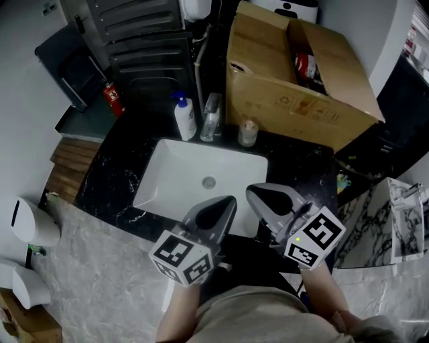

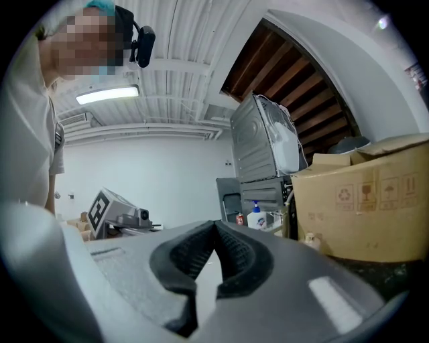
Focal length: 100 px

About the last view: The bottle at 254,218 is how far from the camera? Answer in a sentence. That's 0.39 m.
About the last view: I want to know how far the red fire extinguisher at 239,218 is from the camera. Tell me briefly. Somewhere near 1.33 m.
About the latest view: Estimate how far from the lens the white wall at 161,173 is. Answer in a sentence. I'd say 2.11 m.
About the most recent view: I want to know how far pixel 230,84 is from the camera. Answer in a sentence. Pixel 230,84 sits about 1.44 m away.
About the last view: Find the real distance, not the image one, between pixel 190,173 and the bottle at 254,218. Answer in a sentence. They're about 2.09 m apart.
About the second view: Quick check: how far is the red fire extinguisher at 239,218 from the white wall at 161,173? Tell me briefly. approx 1.84 m
